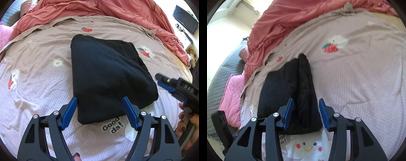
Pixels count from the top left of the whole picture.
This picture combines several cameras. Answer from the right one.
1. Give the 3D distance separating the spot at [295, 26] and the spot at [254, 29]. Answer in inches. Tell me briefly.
The spot at [295, 26] and the spot at [254, 29] are 14.3 in apart.
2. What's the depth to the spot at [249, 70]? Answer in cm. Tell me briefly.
Seen from the camera, the spot at [249, 70] lies at a depth of 61.8 cm.
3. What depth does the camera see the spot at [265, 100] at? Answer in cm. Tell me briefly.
From where the picture was taken, the spot at [265, 100] is about 18.6 cm away.
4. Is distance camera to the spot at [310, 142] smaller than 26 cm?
Yes.
